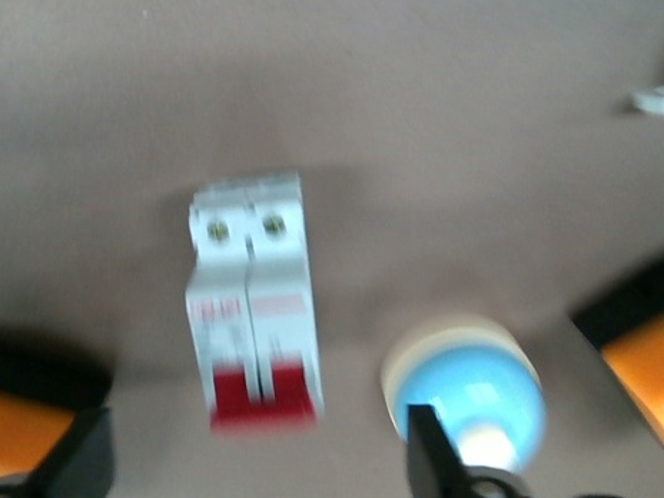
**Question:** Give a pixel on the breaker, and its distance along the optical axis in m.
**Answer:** column 254, row 304, 0.160 m

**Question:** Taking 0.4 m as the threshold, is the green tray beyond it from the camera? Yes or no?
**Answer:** Not in the image.

